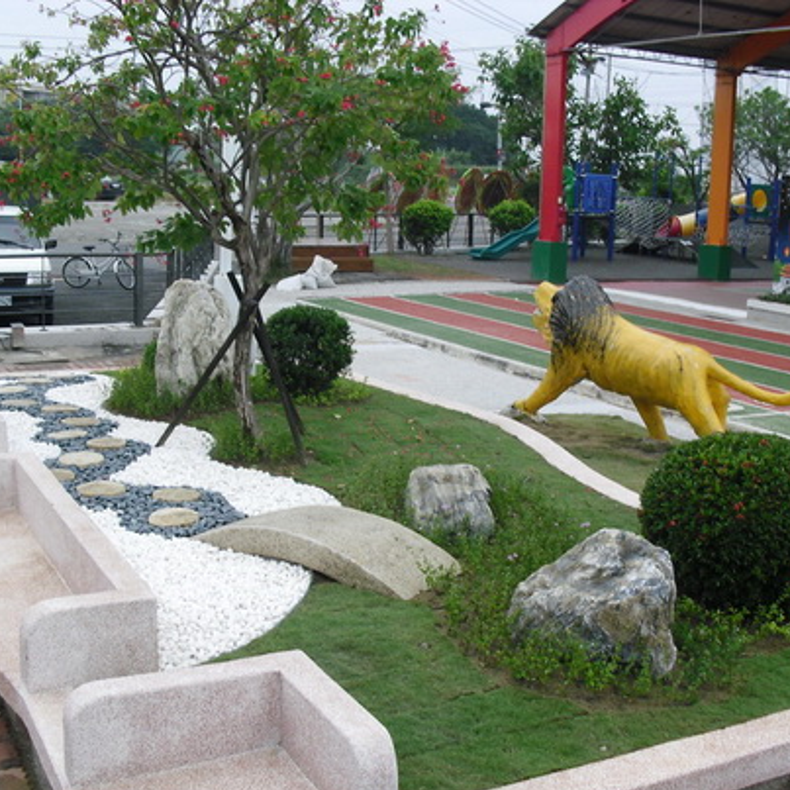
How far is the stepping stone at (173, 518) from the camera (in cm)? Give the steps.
Edge pixels: (148, 518), (199, 517)
Real size ≈ 31.1 cm
Size in pixels = √((199 − 148)² + (518 − 517)²) = 51 px
Focal length ≈ 1220 px
Distance = focal length × real size ÷ size in pixels = 1220 × 31.1 ÷ 51 = 744.0 cm
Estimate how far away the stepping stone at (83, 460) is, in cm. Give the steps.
Edge pixels: (58, 462), (103, 457)
Real size ≈ 33.0 cm
Size in pixels = √((103 − 58)² + (462 − 457)²) = 45 px
Distance = focal length × real size ÷ size in pixels = 1220 × 33.0 ÷ 45 = 894.7 cm
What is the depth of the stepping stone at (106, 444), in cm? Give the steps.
Edge pixels: (86, 442), (126, 442)
Real size ≈ 30.9 cm
Size in pixels = 126 − 86 = 40 px
Distance = focal length × real size ÷ size in pixels = 1220 × 30.9 ÷ 40 = 942.5 cm
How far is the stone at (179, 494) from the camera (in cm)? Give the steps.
Edge pixels: (152, 495), (200, 495)
Real size ≈ 31.7 cm
Size in pixels = 200 − 152 = 48 px
Distance = focal length × real size ÷ size in pixels = 1220 × 31.7 ÷ 48 = 805.7 cm
